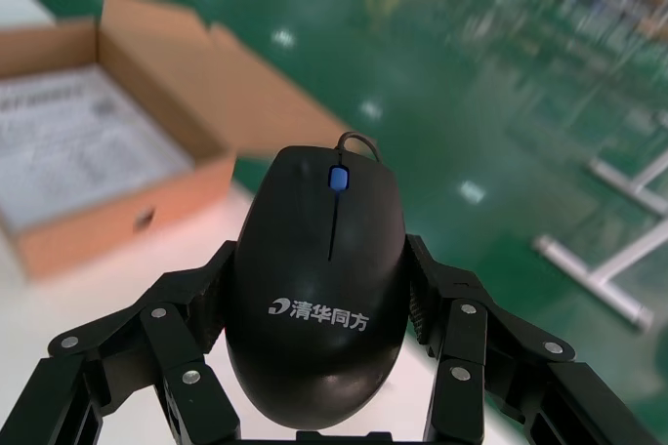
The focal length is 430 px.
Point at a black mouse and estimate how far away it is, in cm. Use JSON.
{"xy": [315, 319], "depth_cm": 12.1}
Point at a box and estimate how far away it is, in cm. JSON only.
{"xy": [229, 107], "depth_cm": 44.8}
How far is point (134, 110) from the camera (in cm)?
44.9
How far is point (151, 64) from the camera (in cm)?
42.8
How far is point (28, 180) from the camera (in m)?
0.360
